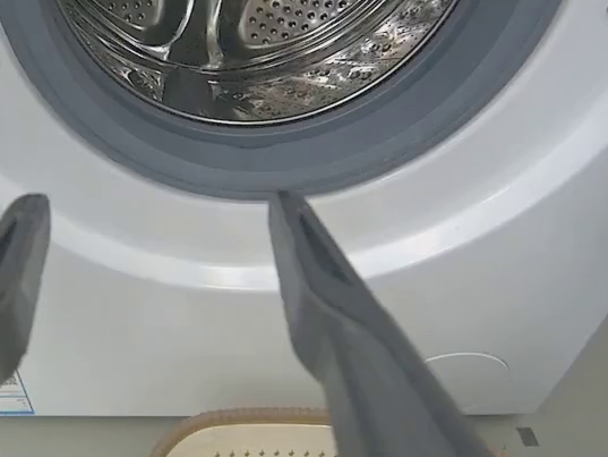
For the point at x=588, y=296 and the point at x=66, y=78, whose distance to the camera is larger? point at x=588, y=296
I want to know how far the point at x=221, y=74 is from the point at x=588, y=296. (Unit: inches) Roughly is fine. 14
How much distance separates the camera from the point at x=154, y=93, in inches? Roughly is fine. 18
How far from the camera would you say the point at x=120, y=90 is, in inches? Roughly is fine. 17
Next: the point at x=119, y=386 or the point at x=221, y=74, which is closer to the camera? point at x=221, y=74
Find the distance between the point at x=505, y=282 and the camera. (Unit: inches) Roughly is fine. 20
